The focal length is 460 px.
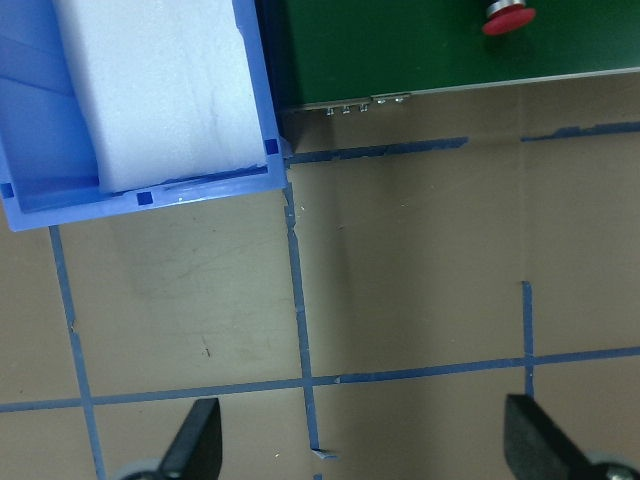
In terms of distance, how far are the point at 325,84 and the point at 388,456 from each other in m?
0.400

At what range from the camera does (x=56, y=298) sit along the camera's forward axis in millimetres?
481

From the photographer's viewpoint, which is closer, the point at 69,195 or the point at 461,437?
the point at 69,195

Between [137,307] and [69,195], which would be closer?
[69,195]

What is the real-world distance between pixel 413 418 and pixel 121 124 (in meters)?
0.422

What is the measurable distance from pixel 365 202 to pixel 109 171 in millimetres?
244

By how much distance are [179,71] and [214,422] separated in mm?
357

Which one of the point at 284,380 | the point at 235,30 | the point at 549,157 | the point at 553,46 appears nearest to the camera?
the point at 553,46

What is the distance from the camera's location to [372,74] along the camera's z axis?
0.376 meters

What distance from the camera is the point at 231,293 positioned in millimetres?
483

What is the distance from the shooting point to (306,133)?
0.456m

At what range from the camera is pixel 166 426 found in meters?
0.508

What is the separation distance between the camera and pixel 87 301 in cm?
48.2

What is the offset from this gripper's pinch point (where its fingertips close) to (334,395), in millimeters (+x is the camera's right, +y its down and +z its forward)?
(0, 109, 343)

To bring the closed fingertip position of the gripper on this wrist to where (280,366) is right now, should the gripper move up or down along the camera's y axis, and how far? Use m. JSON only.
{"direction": "down", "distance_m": 0.076}

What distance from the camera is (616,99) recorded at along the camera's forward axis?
0.455 metres

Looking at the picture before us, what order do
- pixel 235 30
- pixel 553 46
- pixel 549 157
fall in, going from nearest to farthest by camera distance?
pixel 553 46 < pixel 235 30 < pixel 549 157

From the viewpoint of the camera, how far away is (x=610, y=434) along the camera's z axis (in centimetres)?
51.6

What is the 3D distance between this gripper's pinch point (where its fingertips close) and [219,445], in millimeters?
48

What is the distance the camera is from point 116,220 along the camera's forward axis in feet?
1.536

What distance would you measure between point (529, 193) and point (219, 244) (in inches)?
12.55

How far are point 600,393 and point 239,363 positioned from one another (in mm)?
396

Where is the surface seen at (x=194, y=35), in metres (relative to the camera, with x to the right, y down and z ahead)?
(-0.113, -0.182, 0.409)

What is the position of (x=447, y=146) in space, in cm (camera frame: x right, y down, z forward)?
(12.4, -9.5, 46.0)

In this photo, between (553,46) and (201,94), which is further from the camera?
(201,94)

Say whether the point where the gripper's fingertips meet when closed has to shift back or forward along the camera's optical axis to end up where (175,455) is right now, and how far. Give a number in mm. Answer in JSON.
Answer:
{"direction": "back", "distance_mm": 47}

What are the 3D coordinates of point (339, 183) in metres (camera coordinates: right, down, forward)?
(0.017, -0.059, 0.465)
